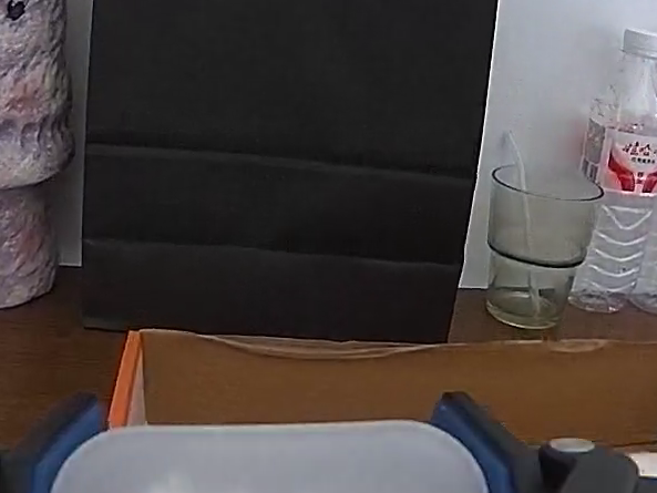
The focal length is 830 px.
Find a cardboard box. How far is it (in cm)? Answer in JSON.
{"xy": [606, 391], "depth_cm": 44.4}
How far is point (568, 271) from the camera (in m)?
0.594
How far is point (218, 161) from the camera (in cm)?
53.0
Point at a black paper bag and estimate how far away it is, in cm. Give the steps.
Location: (291, 31)
Opposite edges: (88, 75), (484, 109)
Size in the image = √((484 − 88)² + (109 − 75)²) = 397 px
Actual size ≈ 25.2 cm
Depth = focal length × actual size / size in the image = 830 × 25.2 / 397 = 52.7 cm
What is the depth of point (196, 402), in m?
0.426
